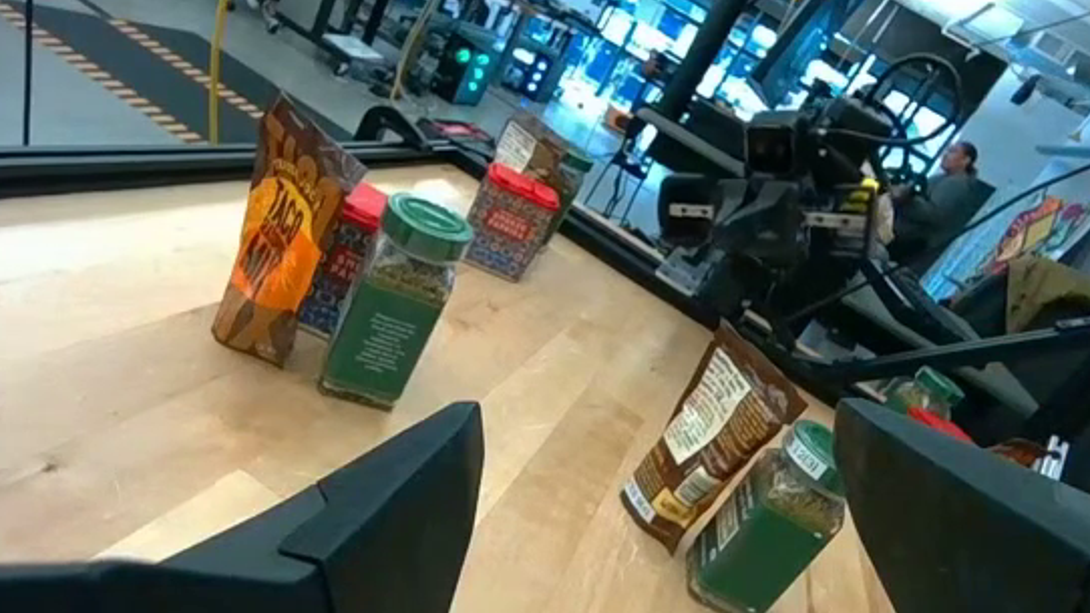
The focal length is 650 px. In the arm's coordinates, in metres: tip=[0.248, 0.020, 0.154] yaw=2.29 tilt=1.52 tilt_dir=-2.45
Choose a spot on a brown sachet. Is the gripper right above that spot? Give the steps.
Brown sachet: pixel (739, 402)
Going straight down, the gripper lands: below the picture
Gap right in the picture: about 0.112 m
Gap up in the picture: about 0.206 m
Picture right, in the arm's axes = (cos(yaw), sin(yaw)) = (cos(2.29), sin(2.29)) = (-0.659, 0.752)
Picture up, in the arm's axes = (-sin(yaw), cos(yaw)) = (-0.752, -0.659)
Move = gap right * picture right + gap up * picture up = 0.112 * (-0.659, 0.752) + 0.206 * (-0.752, -0.659) = (-0.229, -0.052) m
Target = tip + move = (0.248, 0.020) + (-0.229, -0.052) = (0.019, -0.032) m
Distance to move = sqrt((-0.229)^2 + (-0.052)^2) = 0.235 m
Lined up (within 0.02 m)? 0.235 >= 0.02, so no
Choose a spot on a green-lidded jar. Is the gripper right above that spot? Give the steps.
Green-lidded jar: pixel (391, 314)
Going straight down, the gripper lands: below the picture
Gap right in the picture: about -0.065 m
Gap up in the picture: about 0.197 m
Picture right, in the arm's axes = (cos(yaw), sin(yaw)) = (cos(2.29), sin(2.29)) = (-0.659, 0.752)
Picture up, in the arm's axes = (-sin(yaw), cos(yaw)) = (-0.752, -0.659)
Move = gap right * picture right + gap up * picture up = -0.065 * (-0.659, 0.752) + 0.197 * (-0.752, -0.659) = (-0.105, -0.179) m
Target = tip + move = (0.248, 0.020) + (-0.105, -0.179) = (0.143, -0.159) m
Distance to move = sqrt((-0.105)^2 + (-0.179)^2) = 0.208 m
Lined up (within 0.02 m)? 0.208 >= 0.02, so no
